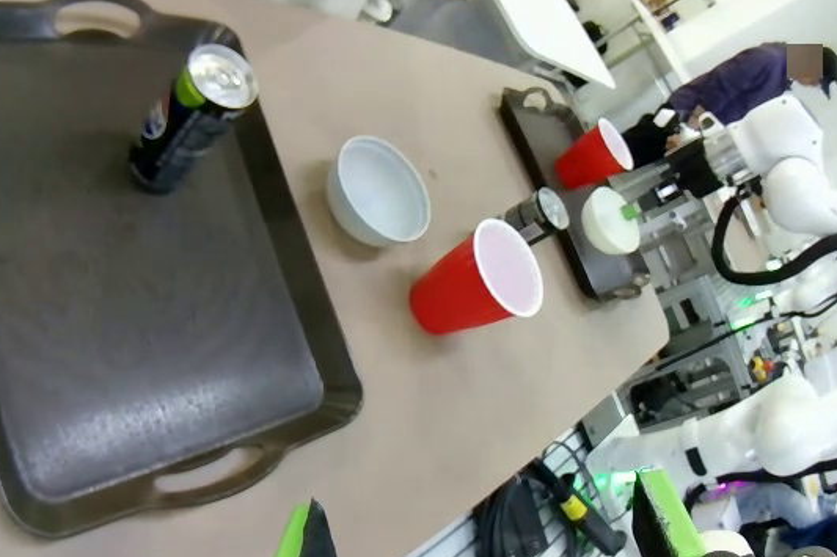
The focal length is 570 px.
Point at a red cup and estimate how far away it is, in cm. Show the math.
Location: (487, 281)
Edge pixels: (411, 287), (536, 262)
Size in the image = √((536 − 411)² + (287 − 262)²) = 127 px
Real size ≈ 12.5 cm
Depth = focal length × real size ÷ size in the image = 570 × 12.5 ÷ 127 = 56.1 cm
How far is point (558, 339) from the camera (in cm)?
75.3
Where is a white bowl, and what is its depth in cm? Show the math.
Location: (379, 201)
Edge pixels: (337, 156), (418, 237)
Size in the image = √((418 − 337)² + (237 − 156)²) = 115 px
Real size ≈ 10.9 cm
Depth = focal length × real size ÷ size in the image = 570 × 10.9 ÷ 115 = 54.0 cm
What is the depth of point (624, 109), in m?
4.12
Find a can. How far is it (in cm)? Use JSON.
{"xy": [214, 88], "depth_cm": 31.8}
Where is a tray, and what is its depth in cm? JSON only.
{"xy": [145, 334], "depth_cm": 34.4}
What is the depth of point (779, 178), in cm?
70.1
